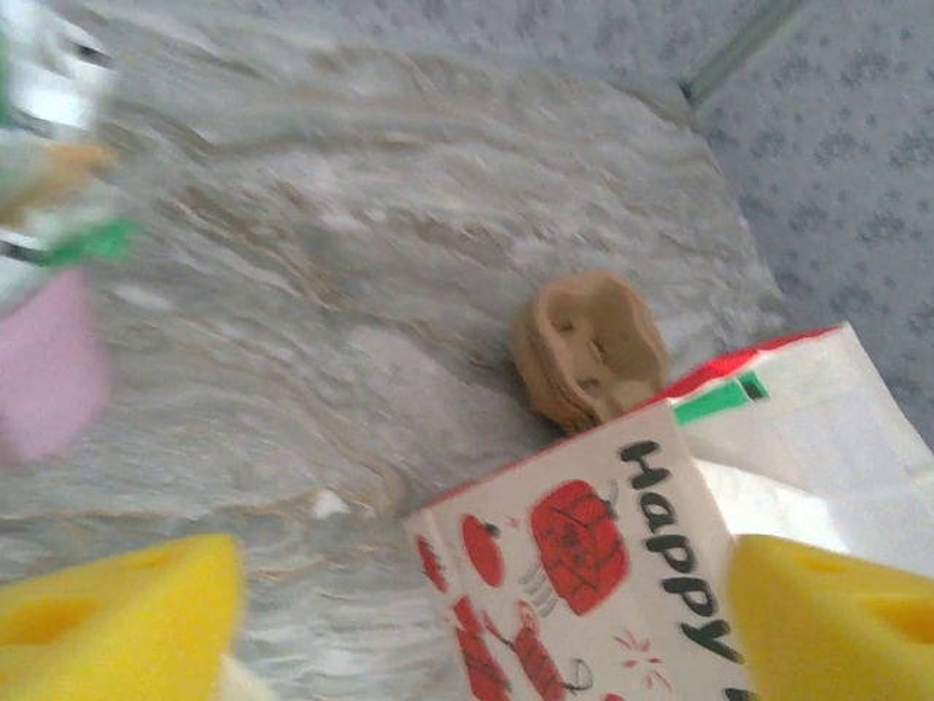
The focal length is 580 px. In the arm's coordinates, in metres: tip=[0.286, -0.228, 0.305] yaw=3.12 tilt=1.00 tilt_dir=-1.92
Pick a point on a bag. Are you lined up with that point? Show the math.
Bag: at (575, 565)
Where the gripper would land, going straight down: (256, 620)
Error right in the picture ~ 0.099 m
Error up in the picture ~ 0.017 m
Picture right, in the arm's axes = (cos(yaw), sin(yaw)) = (cos(3.12), sin(3.12)) = (-1.000, 0.022)
Picture up, in the arm's axes = (-sin(yaw), cos(yaw)) = (-0.022, -1.000)
Move = error right * picture right + error up * picture up = 0.099 * (-1.000, 0.022) + 0.017 * (-0.022, -1.000) = (-0.099, -0.015) m
New position = tip + move = (0.286, -0.228) + (-0.099, -0.015) = (0.187, -0.243) m
Distance to move = sqrt((-0.099)**2 + (-0.015)**2) = 0.100 m
Lined up (within 0.02 m)? 0.100 >= 0.02, so no
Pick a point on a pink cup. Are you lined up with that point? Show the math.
Pink cup: at (53, 358)
Where the gripper would land, going straight down: (256, 620)
Error right in the picture ~ -0.112 m
Error up in the picture ~ 0.096 m
Picture right, in the arm's axes = (cos(yaw), sin(yaw)) = (cos(3.12), sin(3.12)) = (-1.000, 0.022)
Picture up, in the arm's axes = (-sin(yaw), cos(yaw)) = (-0.022, -1.000)
Move = error right * picture right + error up * picture up = -0.112 * (-1.000, 0.022) + 0.096 * (-0.022, -1.000) = (0.110, -0.098) m
New position = tip + move = (0.286, -0.228) + (0.110, -0.098) = (0.396, -0.326) m
Distance to move = sqrt(0.110**2 + (-0.098)**2) = 0.147 m
Lined up (within 0.02 m)? 0.147 >= 0.02, so no
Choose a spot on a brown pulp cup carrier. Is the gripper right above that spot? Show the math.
Brown pulp cup carrier: at (588, 346)
Where the gripper would land, going straight down: (256, 620)
Error right in the picture ~ 0.215 m
Error up in the picture ~ 0.203 m
Picture right, in the arm's axes = (cos(yaw), sin(yaw)) = (cos(3.12), sin(3.12)) = (-1.000, 0.022)
Picture up, in the arm's axes = (-sin(yaw), cos(yaw)) = (-0.022, -1.000)
Move = error right * picture right + error up * picture up = 0.215 * (-1.000, 0.022) + 0.203 * (-0.022, -1.000) = (-0.219, -0.198) m
New position = tip + move = (0.286, -0.228) + (-0.219, -0.198) = (0.067, -0.426) m
Distance to move = sqrt((-0.219)**2 + (-0.198)**2) = 0.295 m
Lined up (within 0.02 m)? 0.295 >= 0.02, so no
